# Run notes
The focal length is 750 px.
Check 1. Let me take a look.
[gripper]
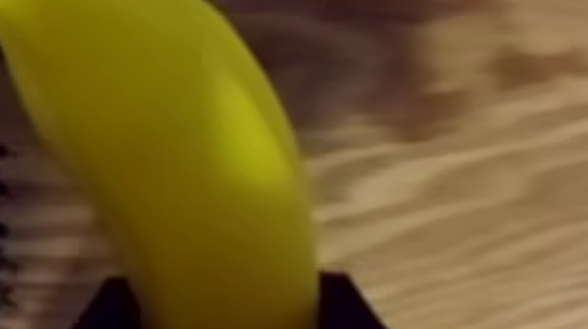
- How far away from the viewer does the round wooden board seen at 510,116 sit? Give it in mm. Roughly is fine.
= 248
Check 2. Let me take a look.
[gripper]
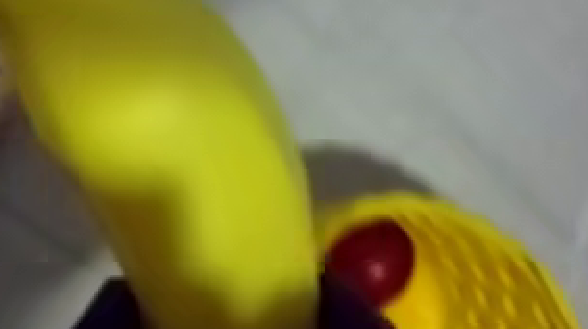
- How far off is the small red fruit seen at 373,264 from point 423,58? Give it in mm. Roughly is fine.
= 119
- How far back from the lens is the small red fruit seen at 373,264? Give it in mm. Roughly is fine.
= 359
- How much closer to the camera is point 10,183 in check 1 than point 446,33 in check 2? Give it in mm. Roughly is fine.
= 201
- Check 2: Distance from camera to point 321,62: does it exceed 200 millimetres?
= Yes.
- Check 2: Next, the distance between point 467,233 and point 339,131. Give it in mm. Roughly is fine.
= 95
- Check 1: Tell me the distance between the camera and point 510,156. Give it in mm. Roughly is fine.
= 253
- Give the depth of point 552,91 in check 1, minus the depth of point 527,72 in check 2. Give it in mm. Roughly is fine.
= -178
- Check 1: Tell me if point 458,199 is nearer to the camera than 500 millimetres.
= Yes.
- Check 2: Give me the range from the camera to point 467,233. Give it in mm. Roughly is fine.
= 327
